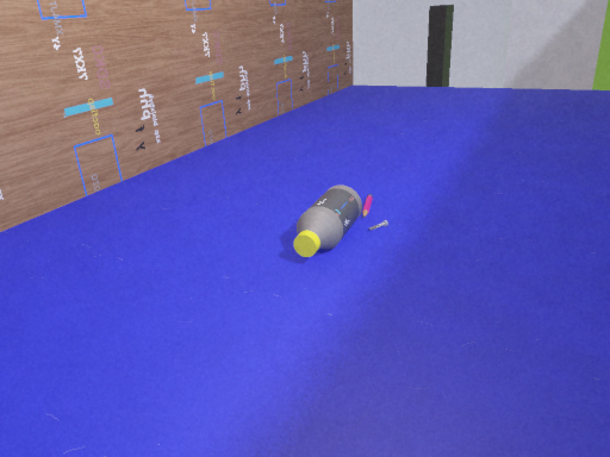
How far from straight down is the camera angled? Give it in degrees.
66
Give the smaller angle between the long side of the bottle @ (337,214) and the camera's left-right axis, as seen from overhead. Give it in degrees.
67
